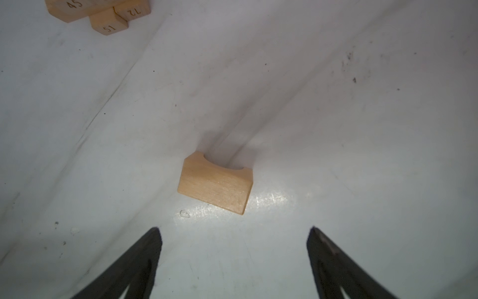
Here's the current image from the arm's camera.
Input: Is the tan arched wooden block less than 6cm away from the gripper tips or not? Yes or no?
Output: Yes
